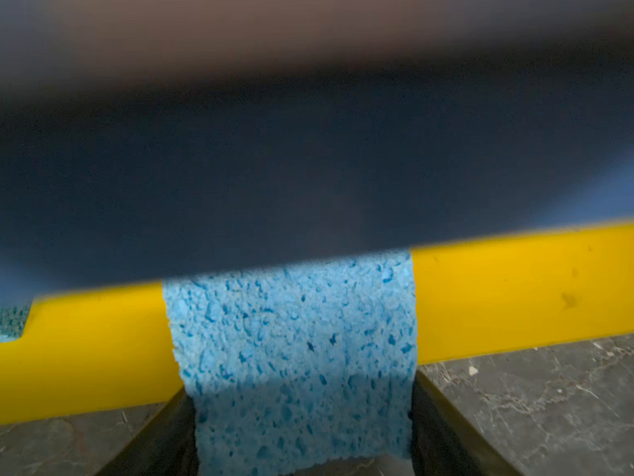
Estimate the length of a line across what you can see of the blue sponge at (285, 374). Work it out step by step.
Real size ≈ 6.5 cm
Edges: (185, 388), (416, 357)
Size in the image = √((416 - 185)² + (388 - 357)²) = 233 px
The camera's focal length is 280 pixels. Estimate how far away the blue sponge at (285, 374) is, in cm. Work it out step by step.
Depth = focal length × real size / size in the image = 280 × 6.5 / 233 = 7.8 cm
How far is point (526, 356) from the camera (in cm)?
13.1
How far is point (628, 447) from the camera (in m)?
0.115
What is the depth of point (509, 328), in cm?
13.0
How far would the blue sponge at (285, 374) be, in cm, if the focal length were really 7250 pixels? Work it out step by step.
Depth = focal length × real size / size in the image = 7250 × 6.5 / 233 = 202.3 cm
